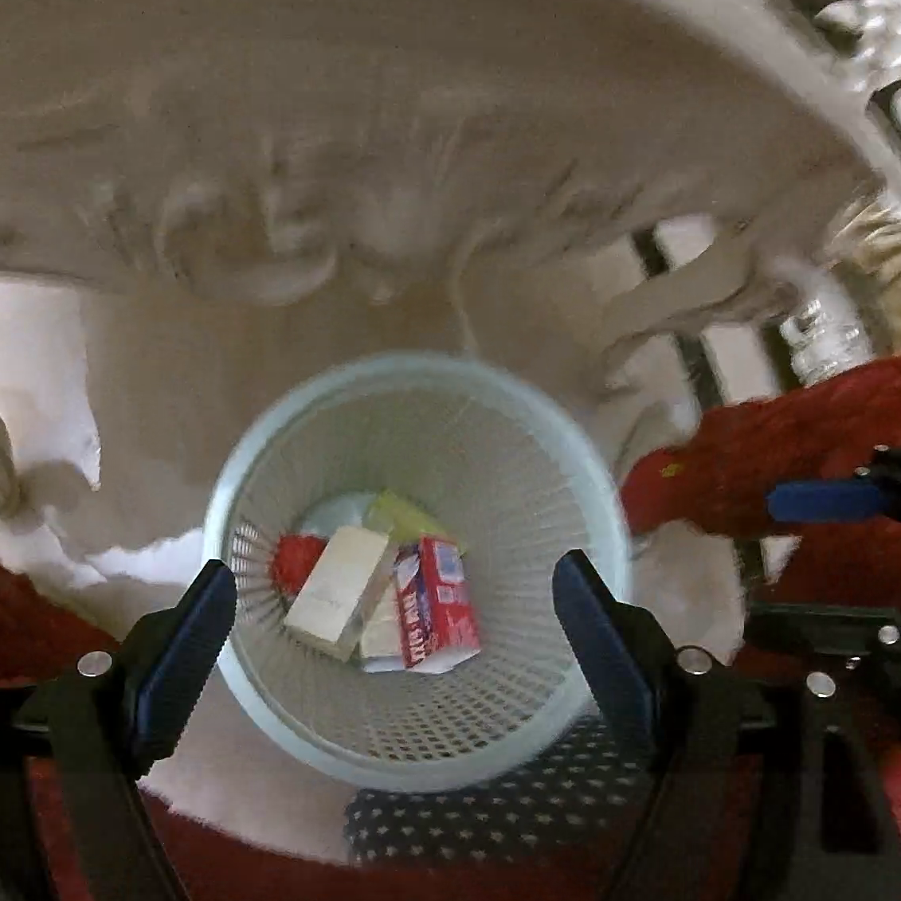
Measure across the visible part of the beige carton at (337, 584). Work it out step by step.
Physical size ≈ 5.9 cm
Opposite edges: (312, 571), (375, 604)
Size in the image = √((375 − 312)² + (604 − 571)²) = 71 px
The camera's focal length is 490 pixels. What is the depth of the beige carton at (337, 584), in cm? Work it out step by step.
Distance = focal length × physical size ÷ size in the image = 490 × 5.9 ÷ 71 = 40.7 cm
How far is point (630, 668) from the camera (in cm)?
7.3
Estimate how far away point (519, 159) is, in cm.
16.1
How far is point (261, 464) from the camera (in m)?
0.260
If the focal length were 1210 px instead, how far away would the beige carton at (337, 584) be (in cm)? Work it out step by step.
Distance = focal length × physical size ÷ size in the image = 1210 × 5.9 ÷ 71 = 100.5 cm
